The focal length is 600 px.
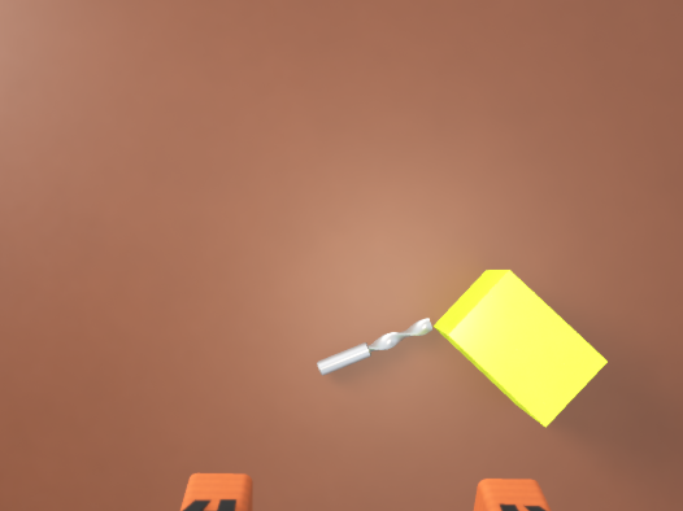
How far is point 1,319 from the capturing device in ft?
1.195

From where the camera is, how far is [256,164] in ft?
1.201

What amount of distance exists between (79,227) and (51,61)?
0.342 ft

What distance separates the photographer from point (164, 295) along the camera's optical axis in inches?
14.33

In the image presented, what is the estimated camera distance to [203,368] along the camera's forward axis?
0.362 metres

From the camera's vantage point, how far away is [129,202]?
0.366 metres

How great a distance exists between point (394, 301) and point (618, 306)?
0.134 metres

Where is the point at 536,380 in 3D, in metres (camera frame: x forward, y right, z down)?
(0.309, 0.100, 0.064)

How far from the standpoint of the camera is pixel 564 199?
14.33 inches

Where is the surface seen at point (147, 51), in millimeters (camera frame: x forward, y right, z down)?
(369, -119, -126)

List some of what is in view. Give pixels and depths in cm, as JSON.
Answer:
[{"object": "block", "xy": [521, 344], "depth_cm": 30.9}]

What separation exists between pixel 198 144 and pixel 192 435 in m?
0.176

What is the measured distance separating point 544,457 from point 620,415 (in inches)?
2.01

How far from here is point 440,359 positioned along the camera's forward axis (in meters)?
0.361

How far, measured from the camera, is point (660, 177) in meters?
0.364
